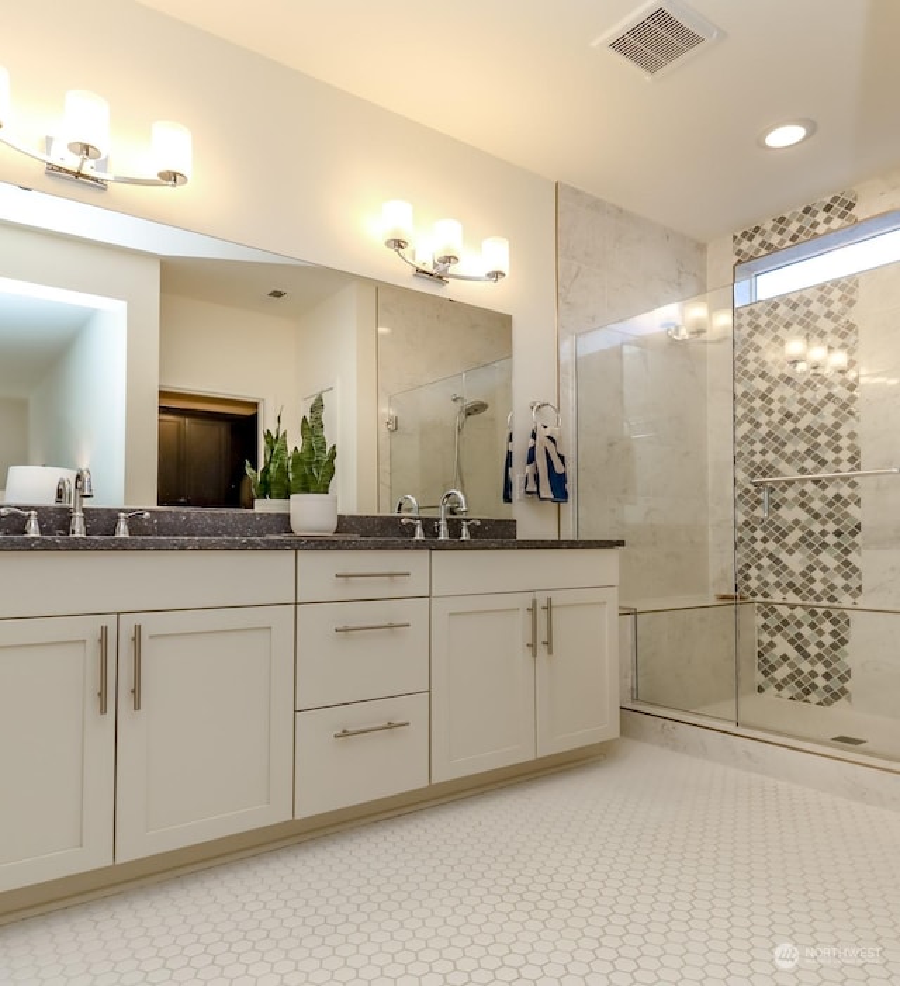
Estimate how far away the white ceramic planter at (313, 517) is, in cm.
219.9
